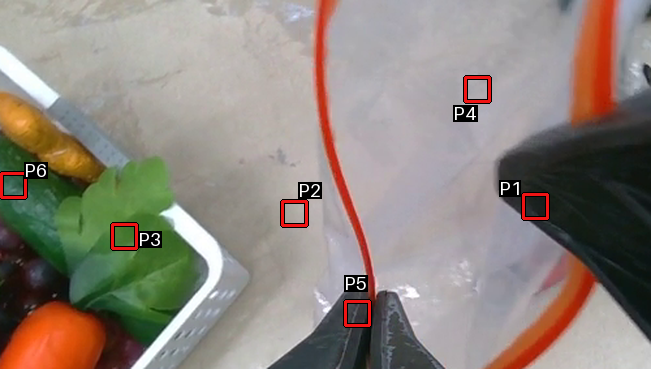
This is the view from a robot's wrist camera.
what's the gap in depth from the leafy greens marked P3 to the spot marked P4 5.1 cm
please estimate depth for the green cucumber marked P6 33.1 cm
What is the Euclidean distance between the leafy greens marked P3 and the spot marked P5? 23.6 cm
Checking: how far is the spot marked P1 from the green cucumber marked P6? 30.1 cm
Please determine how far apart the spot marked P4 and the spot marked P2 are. 15.0 cm
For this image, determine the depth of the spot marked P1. 12.2 cm
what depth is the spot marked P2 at 39.2 cm
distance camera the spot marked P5 11.8 cm
